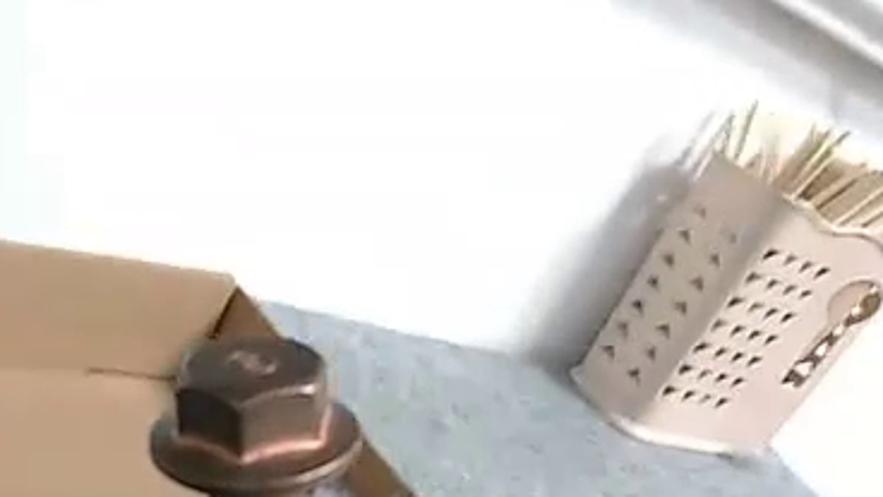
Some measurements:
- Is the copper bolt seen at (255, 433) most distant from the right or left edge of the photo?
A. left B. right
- B. right
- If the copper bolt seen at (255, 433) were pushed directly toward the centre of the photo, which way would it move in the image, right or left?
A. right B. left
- A. right
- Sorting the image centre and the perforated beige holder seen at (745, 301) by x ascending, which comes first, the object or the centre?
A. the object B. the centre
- B. the centre
